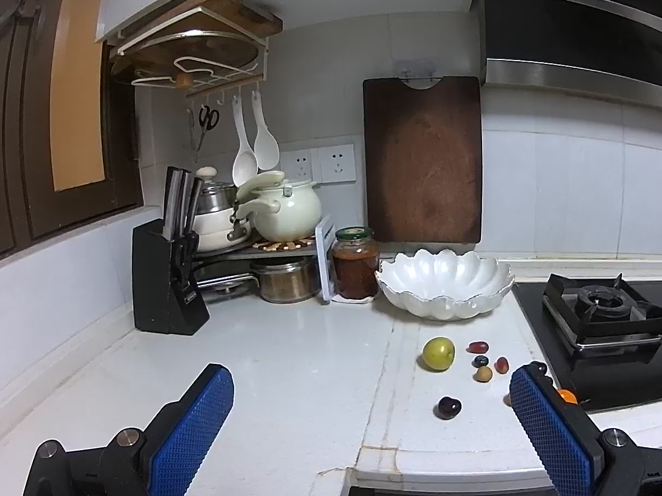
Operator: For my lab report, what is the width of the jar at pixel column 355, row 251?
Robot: approx. 9.4 centimeters
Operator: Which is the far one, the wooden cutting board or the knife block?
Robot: the wooden cutting board
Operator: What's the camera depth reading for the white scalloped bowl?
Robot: approx. 74.8 centimeters
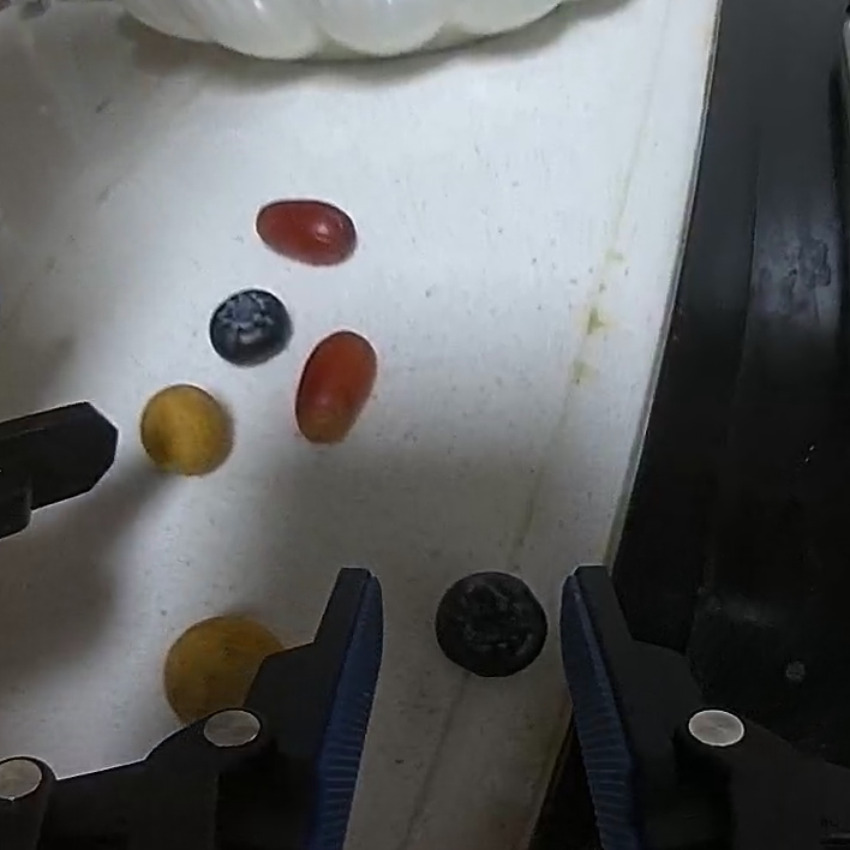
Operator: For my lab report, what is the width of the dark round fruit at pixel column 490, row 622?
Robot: approx. 2.2 centimeters
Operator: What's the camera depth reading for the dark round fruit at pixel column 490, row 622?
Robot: approx. 14.2 centimeters
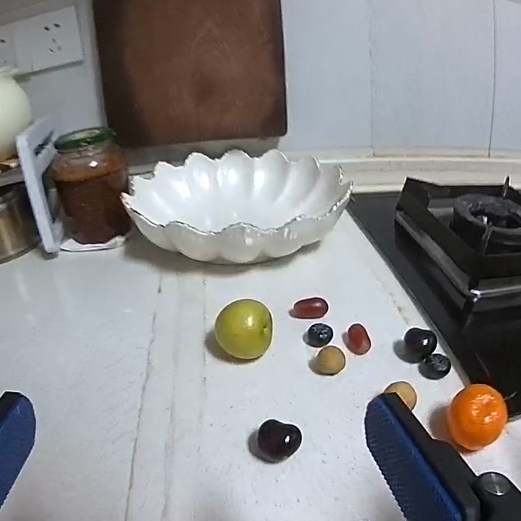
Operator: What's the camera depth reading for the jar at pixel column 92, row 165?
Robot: approx. 50.2 centimeters
